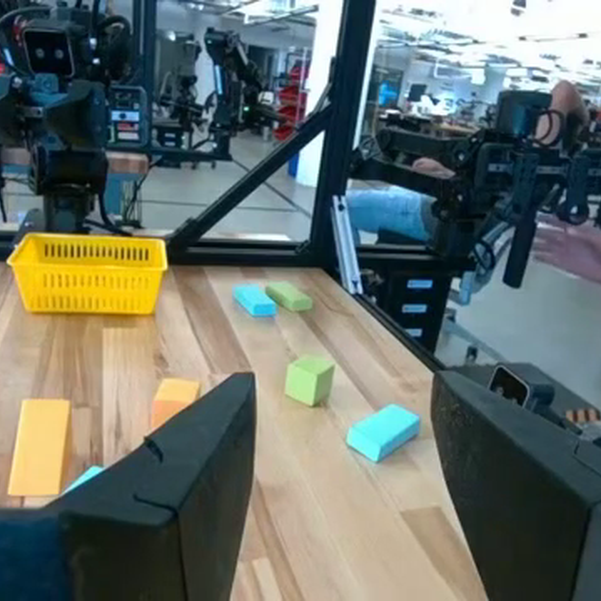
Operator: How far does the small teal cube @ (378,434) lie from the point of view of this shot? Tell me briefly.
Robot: The small teal cube @ (378,434) is at a depth of 40.8 centimetres.
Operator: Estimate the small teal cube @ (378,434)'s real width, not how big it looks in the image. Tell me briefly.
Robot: From the image, the width of the small teal cube @ (378,434) is estimated at 3.1 centimetres.
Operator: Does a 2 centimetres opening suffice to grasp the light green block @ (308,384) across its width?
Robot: No
